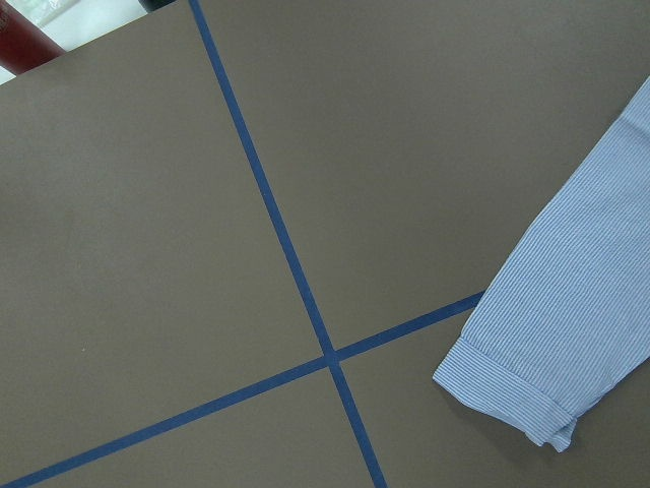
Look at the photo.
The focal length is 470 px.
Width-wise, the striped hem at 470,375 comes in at 3.7 cm.
